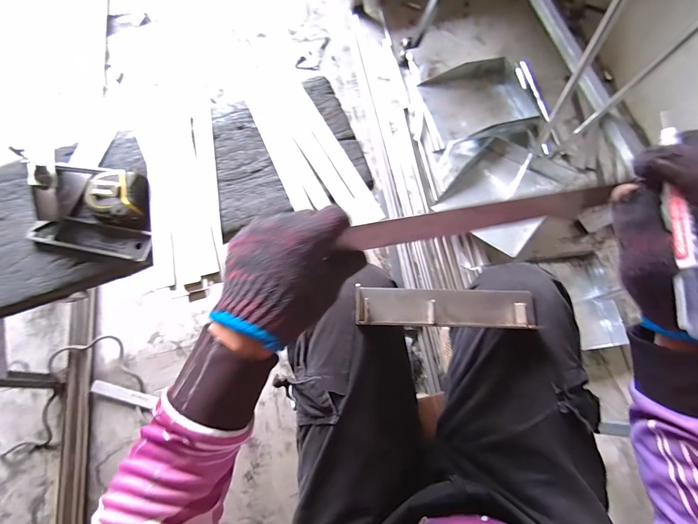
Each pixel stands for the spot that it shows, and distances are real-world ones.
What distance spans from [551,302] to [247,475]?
730 millimetres

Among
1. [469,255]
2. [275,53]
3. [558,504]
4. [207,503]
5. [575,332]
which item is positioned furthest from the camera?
[275,53]

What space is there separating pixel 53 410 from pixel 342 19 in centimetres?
144.9

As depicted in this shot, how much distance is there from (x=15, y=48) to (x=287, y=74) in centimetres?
91.5

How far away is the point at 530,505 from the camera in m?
0.342

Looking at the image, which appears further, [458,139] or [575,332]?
[458,139]

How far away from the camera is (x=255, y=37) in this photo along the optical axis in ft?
3.737

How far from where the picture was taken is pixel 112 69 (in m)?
1.074

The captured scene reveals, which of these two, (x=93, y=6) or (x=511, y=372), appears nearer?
(x=511, y=372)

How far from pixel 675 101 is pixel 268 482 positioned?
1.410m

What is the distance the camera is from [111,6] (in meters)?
1.150

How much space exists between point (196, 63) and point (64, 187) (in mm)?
824

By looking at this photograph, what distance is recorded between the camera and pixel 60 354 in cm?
78.6

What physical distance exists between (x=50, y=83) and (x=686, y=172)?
1.524 metres

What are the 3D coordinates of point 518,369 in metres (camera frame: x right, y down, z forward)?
(0.193, 0.122, 0.368)

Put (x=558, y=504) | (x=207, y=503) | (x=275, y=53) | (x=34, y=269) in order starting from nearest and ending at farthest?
(x=207, y=503)
(x=558, y=504)
(x=34, y=269)
(x=275, y=53)

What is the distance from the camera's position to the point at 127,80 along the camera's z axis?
3.495 feet

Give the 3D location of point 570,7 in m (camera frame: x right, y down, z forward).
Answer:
(0.795, -0.911, 1.159)

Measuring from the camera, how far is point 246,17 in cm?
116.1

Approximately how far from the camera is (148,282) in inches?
33.51

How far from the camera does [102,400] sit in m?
0.772

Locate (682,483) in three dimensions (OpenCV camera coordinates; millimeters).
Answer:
(274, 181, 265)
